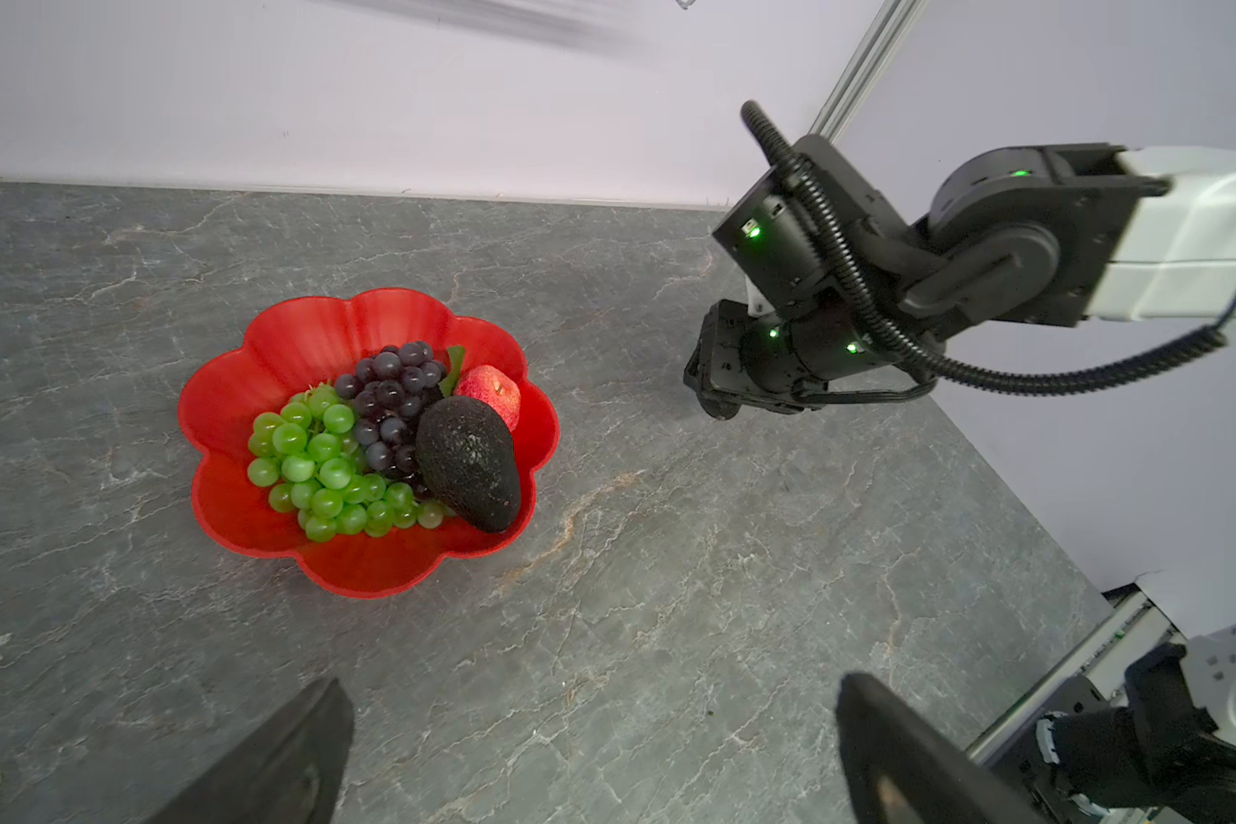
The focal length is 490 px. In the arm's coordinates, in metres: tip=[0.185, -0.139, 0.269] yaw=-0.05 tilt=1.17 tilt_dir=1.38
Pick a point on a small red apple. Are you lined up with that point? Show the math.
Small red apple: pixel (479, 379)
Going straight down, the gripper lands at: (442, 812)
Offset right in the image ≈ -0.020 m (measured parallel to the ground, though from here the point appears right of the landing spot)
Offset up in the image ≈ 0.251 m
Image right, in the arm's axes = (cos(yaw), sin(yaw)) = (cos(-0.05), sin(-0.05)) = (0.999, -0.050)
Image up, in the arm's axes = (-sin(yaw), cos(yaw)) = (0.050, 0.999)
Move = offset right · image right + offset up · image up = -0.020 · (0.999, -0.050) + 0.251 · (0.050, 0.999) = (-0.007, 0.252) m
Goal = tip + move = (0.185, -0.139) + (-0.007, 0.252) = (0.178, 0.113) m
Distance to move = √((-0.007)² + 0.252²) = 0.252 m
Lined up (within 0.02 m)? 0.252 ≥ 0.02, so no
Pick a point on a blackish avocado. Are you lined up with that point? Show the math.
Blackish avocado: pixel (465, 449)
Going straight down, the gripper lands at: (442, 812)
Offset right in the image ≈ -0.023 m (measured parallel to the ground, though from here the point appears right of the landing spot)
Offset up in the image ≈ 0.168 m
Image right, in the arm's axes = (cos(yaw), sin(yaw)) = (cos(-0.05), sin(-0.05)) = (0.999, -0.050)
Image up, in the arm's axes = (-sin(yaw), cos(yaw)) = (0.050, 0.999)
Move = offset right · image right + offset up · image up = -0.023 · (0.999, -0.050) + 0.168 · (0.050, 0.999) = (-0.015, 0.169) m
Goal = tip + move = (0.185, -0.139) + (-0.015, 0.169) = (0.170, 0.030) m
Distance to move = √((-0.015)² + 0.169²) = 0.170 m
Lined up (within 0.02 m)? 0.170 ≥ 0.02, so no
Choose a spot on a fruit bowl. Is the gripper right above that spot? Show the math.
Fruit bowl: pixel (309, 337)
Going straight down, the gripper lands at: (442, 812)
Offset right in the image ≈ -0.158 m
Offset up in the image ≈ 0.291 m
Image right, in the arm's axes = (cos(yaw), sin(yaw)) = (cos(-0.05), sin(-0.05)) = (0.999, -0.050)
Image up, in the arm's axes = (-sin(yaw), cos(yaw)) = (0.050, 0.999)
Move = offset right · image right + offset up · image up = -0.158 · (0.999, -0.050) + 0.291 · (0.050, 0.999) = (-0.143, 0.299) m
Goal = tip + move = (0.185, -0.139) + (-0.143, 0.299) = (0.042, 0.160) m
Distance to move = √((-0.143)² + 0.299²) = 0.331 m
Lined up (within 0.02 m)? 0.331 ≥ 0.02, so no
